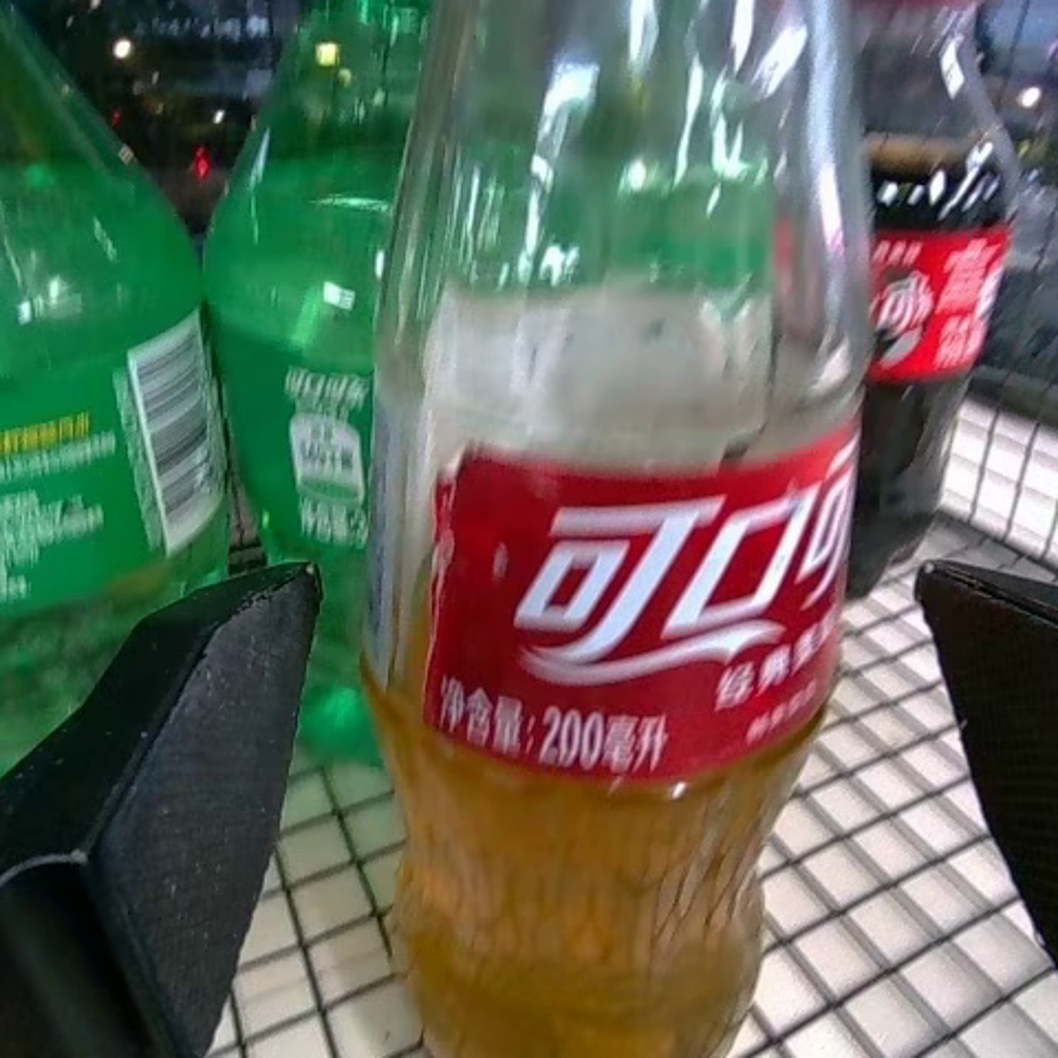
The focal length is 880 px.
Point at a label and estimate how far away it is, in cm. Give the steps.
Position in the image: (640, 627)
Edge pixels: (435, 602), (840, 602)
Apparent span = 840 - 435 = 405 px
Real span ≈ 4.1 cm
Depth = focal length · real span / apparent span = 880 · 4.1 / 405 = 8.9 cm
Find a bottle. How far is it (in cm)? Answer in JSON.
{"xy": [31, 461], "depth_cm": 11.2}
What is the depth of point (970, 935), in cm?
15.5
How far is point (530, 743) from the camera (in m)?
0.086
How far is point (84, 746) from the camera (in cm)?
6.2
